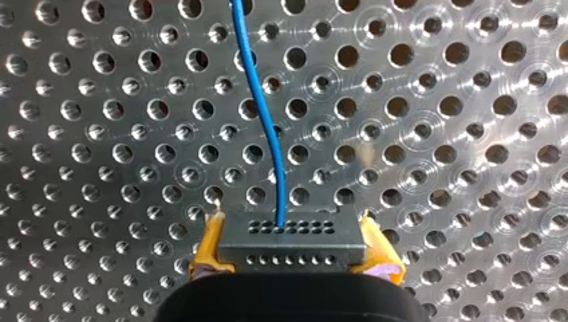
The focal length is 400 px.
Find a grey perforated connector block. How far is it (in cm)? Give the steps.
Pixel: (316, 244)
Opposite edges: (220, 242), (363, 242)
Apparent size = 363 − 220 = 143 px
Physical size ≈ 4.3 cm
Distance from the camera = focal length × physical size / apparent size = 400 × 4.3 / 143 = 12.0 cm
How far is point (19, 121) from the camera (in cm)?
18.4
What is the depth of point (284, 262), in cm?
12.1
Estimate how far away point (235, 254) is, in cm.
12.1
